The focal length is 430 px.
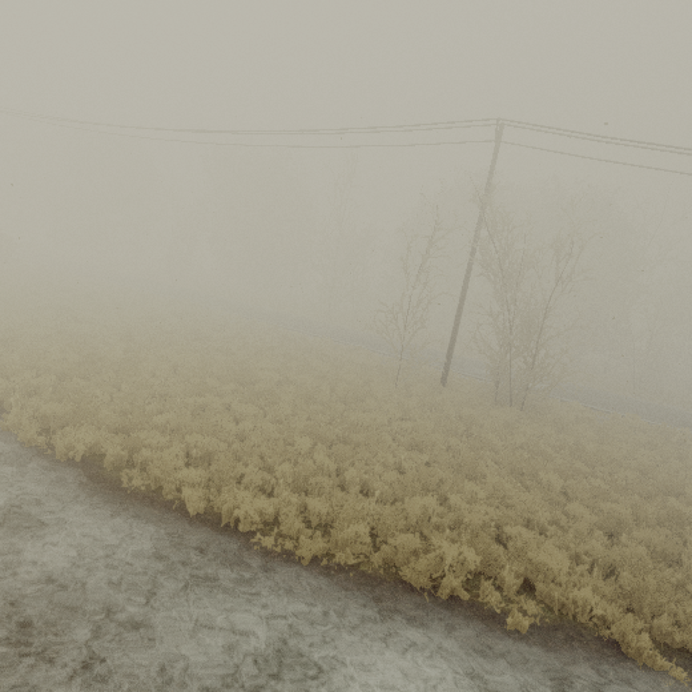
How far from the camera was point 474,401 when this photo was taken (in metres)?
18.8

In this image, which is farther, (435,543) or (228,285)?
(228,285)

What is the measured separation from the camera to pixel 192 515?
801cm

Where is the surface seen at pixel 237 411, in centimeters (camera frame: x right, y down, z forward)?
(-329, 195, 1283)

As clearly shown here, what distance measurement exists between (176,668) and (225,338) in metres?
16.9

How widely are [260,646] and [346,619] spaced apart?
1.35m

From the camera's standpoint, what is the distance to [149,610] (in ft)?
19.7

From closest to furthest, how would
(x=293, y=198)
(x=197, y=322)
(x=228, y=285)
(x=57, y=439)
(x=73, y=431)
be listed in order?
(x=57, y=439) < (x=73, y=431) < (x=197, y=322) < (x=293, y=198) < (x=228, y=285)

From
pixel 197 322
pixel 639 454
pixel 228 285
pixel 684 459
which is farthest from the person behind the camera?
pixel 228 285

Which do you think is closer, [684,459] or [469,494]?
[469,494]

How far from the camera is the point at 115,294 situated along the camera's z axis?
2894cm

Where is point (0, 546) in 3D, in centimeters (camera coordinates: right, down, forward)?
(-525, 303, 644)

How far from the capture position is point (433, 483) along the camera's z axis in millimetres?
10321

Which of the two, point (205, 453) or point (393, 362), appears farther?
point (393, 362)

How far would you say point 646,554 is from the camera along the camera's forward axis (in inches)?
377

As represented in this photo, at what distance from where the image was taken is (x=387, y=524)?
27.5 ft

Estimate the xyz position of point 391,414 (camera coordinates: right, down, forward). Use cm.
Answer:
(159, 238, 1529)

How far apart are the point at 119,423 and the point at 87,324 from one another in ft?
37.0

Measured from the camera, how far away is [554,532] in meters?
9.72

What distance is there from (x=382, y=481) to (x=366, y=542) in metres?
2.41

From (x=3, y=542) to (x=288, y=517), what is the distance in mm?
4575
